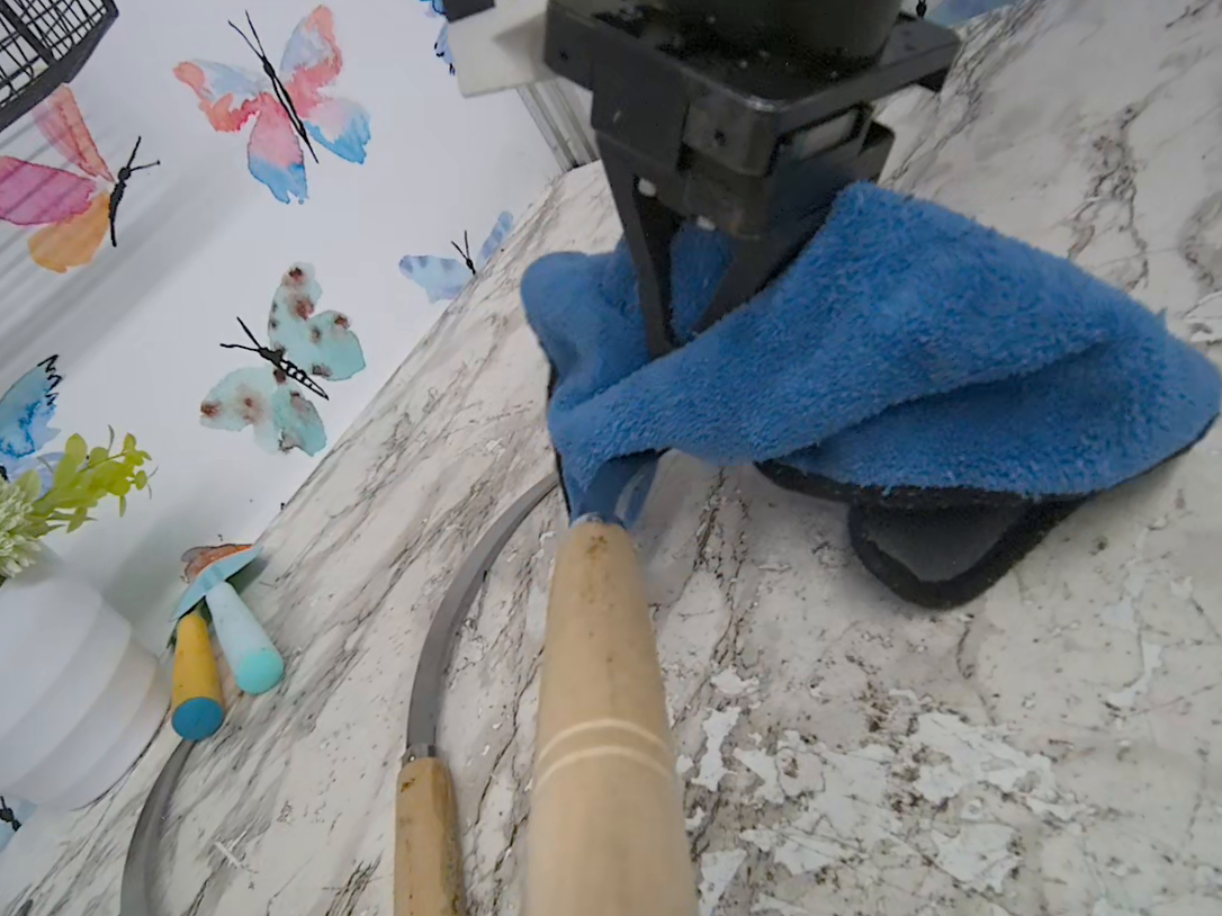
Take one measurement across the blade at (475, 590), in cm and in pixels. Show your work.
True span ≈ 13.1 cm
Endpoints: (403, 753), (518, 496)
Apparent span = √((518 - 403)² + (753 - 496)²) = 282 px
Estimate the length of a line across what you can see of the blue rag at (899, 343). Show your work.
True span ≈ 17.4 cm
Endpoints: (545, 350), (1175, 338)
Apparent span = √((1175 - 545)² + (350 - 338)²) = 630 px
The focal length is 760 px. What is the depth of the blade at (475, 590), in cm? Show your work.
Distance = focal length × true span / apparent span = 760 × 13.1 / 282 = 35.3 cm
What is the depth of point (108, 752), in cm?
42.9
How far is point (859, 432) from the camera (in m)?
0.210
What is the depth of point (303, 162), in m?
0.606
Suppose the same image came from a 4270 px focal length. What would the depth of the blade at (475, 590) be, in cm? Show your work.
Distance = focal length × true span / apparent span = 4270 × 13.1 / 282 = 198.4 cm
